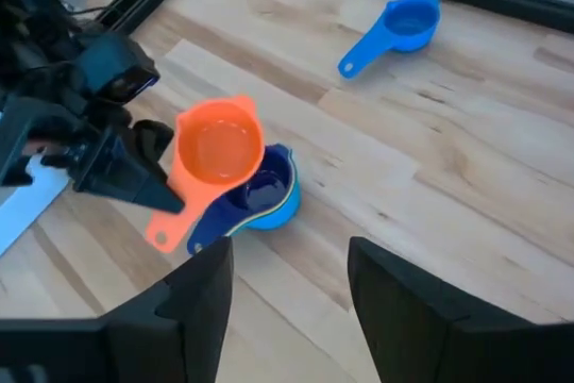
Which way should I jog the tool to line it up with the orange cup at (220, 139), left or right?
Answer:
left
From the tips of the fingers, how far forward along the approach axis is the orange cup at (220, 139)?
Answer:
0.183 m
